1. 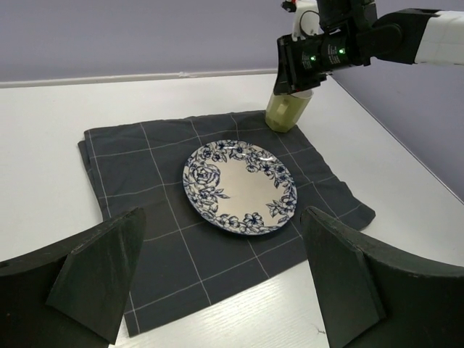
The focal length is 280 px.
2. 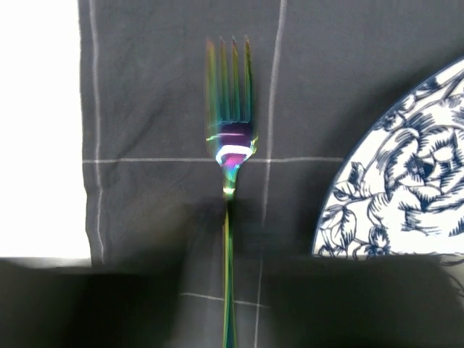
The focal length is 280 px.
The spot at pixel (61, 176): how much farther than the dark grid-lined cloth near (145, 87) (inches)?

1.3

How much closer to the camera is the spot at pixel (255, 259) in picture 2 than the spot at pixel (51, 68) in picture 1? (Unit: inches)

17.0

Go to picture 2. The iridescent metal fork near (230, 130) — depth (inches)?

5.6

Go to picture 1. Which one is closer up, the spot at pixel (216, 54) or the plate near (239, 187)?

plate near (239, 187)

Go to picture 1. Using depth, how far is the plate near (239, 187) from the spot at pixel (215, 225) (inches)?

4.2

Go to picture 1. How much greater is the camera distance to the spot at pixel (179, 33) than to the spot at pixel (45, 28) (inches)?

4.9

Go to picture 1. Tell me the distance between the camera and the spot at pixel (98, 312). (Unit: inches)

3.8

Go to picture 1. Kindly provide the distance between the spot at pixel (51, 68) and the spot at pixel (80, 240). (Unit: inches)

25.7

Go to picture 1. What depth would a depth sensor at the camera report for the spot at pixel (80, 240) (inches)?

3.7

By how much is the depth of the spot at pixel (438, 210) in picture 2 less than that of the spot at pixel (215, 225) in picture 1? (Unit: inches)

12.6

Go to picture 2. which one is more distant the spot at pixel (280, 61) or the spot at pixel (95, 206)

spot at pixel (95, 206)

